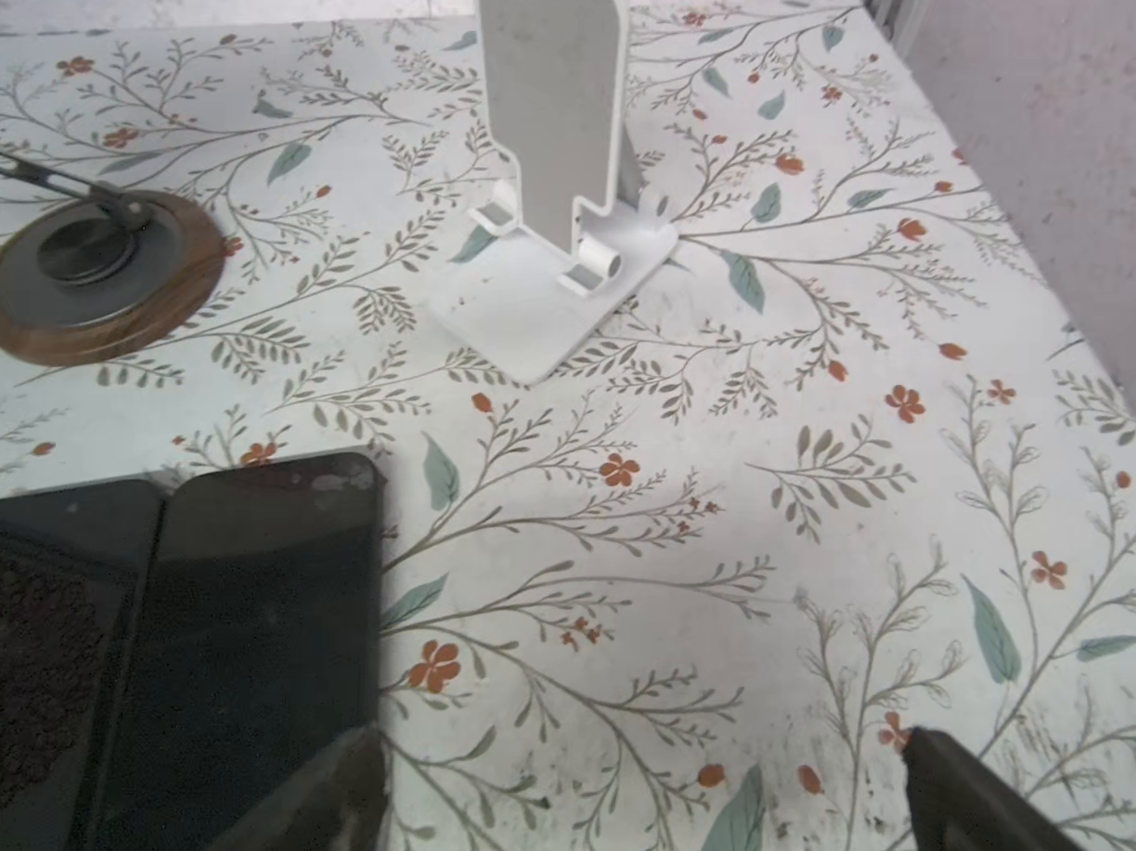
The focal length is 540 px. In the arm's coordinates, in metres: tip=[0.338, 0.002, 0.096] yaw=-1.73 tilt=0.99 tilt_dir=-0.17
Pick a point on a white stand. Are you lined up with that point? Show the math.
White stand: pixel (580, 227)
Spot straight below the gripper: (636, 772)
Gap right in the picture ~ -0.024 m
Gap up in the picture ~ 0.179 m
Picture right, in the arm's axes = (cos(yaw), sin(yaw)) = (cos(-1.73), sin(-1.73)) = (-0.159, -0.987)
Picture up, in the arm's axes = (-sin(yaw), cos(yaw)) = (0.987, -0.159)
Move = gap right * picture right + gap up * picture up = -0.024 * (-0.159, -0.987) + 0.179 * (0.987, -0.159) = (0.180, -0.005) m
Goal = tip + move = (0.338, 0.002) + (0.180, -0.005) = (0.518, -0.003) m
Length of the move = sqrt(0.180**2 + (-0.005)**2) = 0.180 m
Lined up (within 0.02 m)? 0.180 >= 0.02, so no
